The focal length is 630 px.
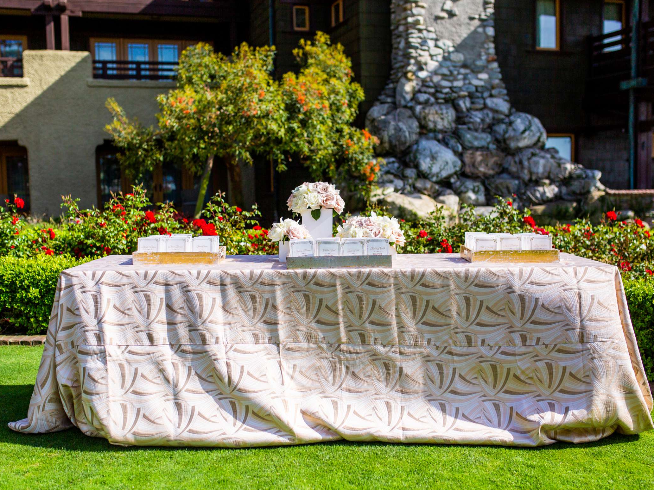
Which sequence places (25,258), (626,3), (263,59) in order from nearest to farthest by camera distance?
(25,258) < (263,59) < (626,3)

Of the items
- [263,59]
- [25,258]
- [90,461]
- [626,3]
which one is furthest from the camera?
[626,3]

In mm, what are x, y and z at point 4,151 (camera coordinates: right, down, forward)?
(-8279, -2388, 16102)

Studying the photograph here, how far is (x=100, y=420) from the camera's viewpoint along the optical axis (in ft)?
11.3

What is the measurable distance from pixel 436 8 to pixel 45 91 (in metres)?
8.87

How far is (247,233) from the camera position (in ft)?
21.3

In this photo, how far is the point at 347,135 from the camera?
449 inches

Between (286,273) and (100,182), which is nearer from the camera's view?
(286,273)

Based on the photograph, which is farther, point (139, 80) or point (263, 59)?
point (139, 80)

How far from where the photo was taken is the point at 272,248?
6460 millimetres

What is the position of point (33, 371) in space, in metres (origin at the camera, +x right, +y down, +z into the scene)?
(-2.30, 0.99, 4.92)

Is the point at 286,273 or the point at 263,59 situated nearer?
the point at 286,273

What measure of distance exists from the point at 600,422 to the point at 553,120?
11778 millimetres

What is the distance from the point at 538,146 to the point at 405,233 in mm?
7817

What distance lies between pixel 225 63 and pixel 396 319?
29.6 feet

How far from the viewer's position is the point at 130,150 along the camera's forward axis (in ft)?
39.4

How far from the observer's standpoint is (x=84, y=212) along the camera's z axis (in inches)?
267

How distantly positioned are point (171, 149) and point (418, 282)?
8.31 meters

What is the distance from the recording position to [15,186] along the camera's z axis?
16.4m

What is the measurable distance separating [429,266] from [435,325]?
349mm

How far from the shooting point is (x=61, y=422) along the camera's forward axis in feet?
12.0

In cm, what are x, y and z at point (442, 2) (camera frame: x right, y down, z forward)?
(228, -480, 1255)

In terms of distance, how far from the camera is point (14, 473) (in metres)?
3.17
